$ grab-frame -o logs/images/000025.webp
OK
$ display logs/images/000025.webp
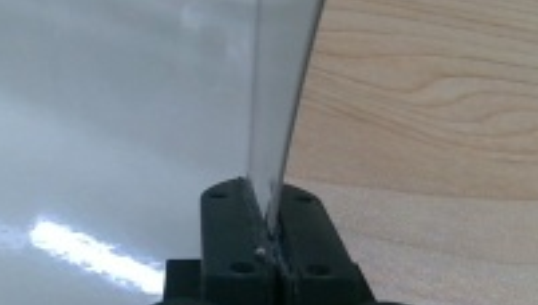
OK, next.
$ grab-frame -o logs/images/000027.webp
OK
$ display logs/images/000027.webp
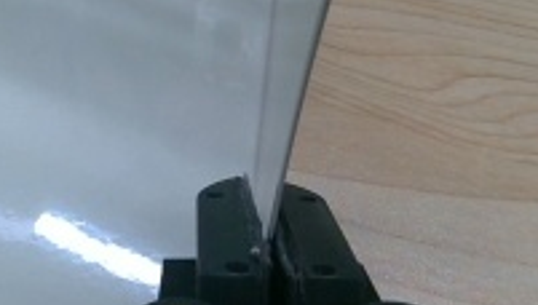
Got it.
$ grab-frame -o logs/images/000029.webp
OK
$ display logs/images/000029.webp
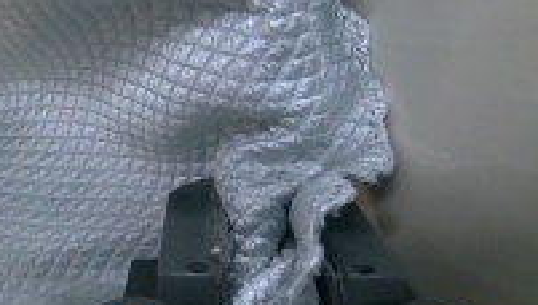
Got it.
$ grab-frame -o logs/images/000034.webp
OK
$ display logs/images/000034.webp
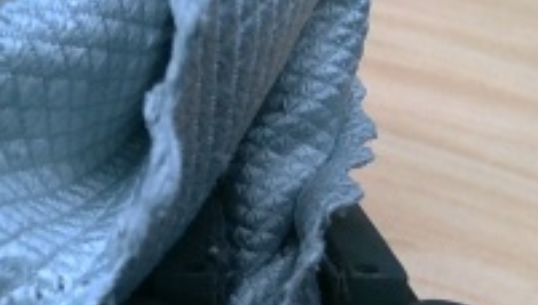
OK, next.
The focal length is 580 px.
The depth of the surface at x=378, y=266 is 8.1 centimetres.
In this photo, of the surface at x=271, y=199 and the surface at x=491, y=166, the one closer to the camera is the surface at x=271, y=199.
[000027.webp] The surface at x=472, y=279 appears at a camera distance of 12.3 centimetres.
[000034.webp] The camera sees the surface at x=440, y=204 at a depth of 23.6 centimetres.
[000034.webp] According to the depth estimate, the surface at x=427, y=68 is 29.6 centimetres from the camera.
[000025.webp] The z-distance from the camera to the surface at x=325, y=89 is 15.3 centimetres.
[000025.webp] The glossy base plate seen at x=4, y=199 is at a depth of 12.1 centimetres.
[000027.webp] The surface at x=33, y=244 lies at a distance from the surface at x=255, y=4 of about 9.2 centimetres.
